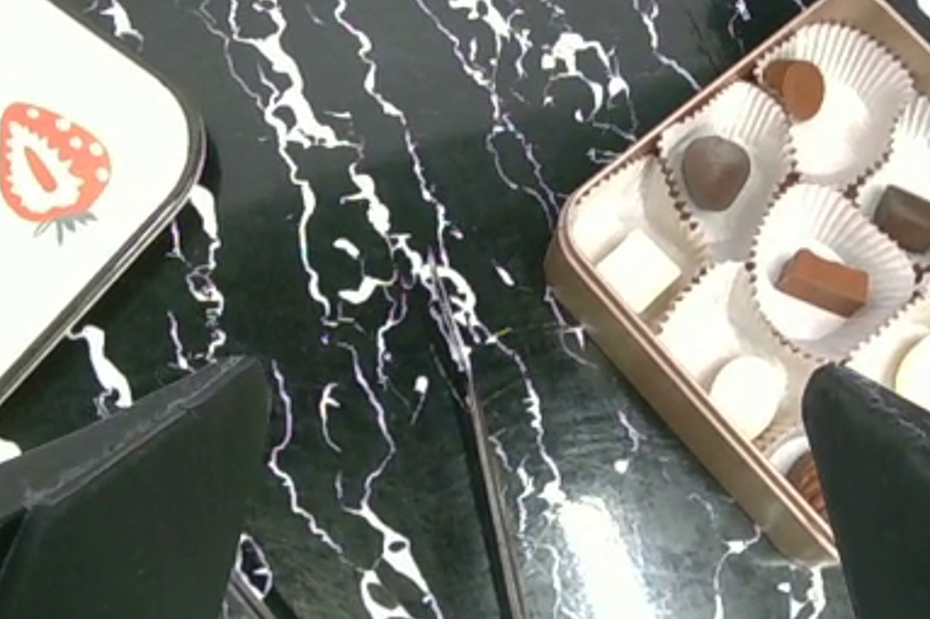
> For the longest reach from an image edge to the white paper cup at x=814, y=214, should the arm enter from the left or right edge?
left
> If the left side of the image is trimmed away right up to the gripper, is the white paper cup removed?
no
